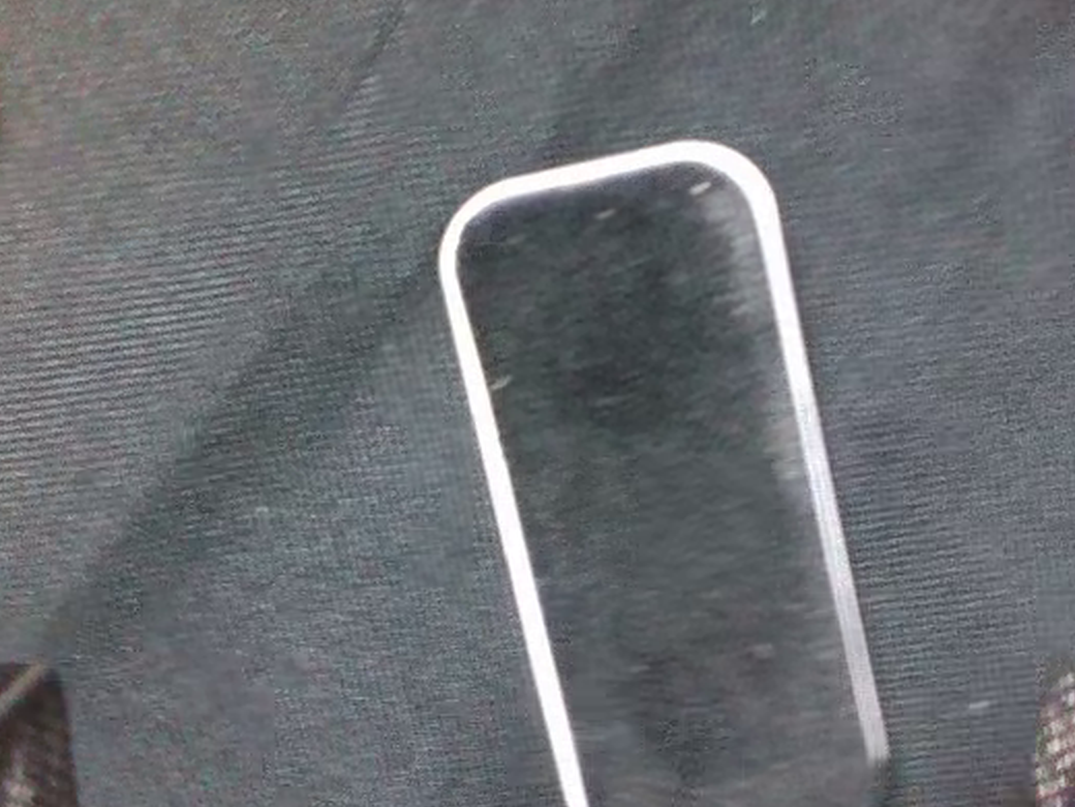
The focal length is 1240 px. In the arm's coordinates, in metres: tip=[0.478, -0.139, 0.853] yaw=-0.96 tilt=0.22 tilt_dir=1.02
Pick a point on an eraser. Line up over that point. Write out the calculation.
Eraser: at (662, 497)
Going straight down, the gripper lands at: (578, 478)
Error right in the picture ≈ 0.016 m
Error up in the picture ≈ -0.004 m
Picture right, in the arm's axes = (cos(yaw), sin(yaw)) = (cos(-0.96), sin(-0.96)) = (0.574, -0.819)
Picture up, in the arm's axes = (-sin(yaw), cos(yaw)) = (0.819, 0.574)
Move = error right × picture right + error up × picture up = 0.016 × (0.574, -0.819) + (-0.004) × (0.819, 0.574) = (0.006, -0.015) m
New position = tip + move = (0.478, -0.139) + (0.006, -0.015) = (0.484, -0.154) m
Length of the move = √(0.006² + (-0.015)²) = 0.016 m
Lined up to begin with (within 0.02 m)? 0.016 < 0.02, so yes
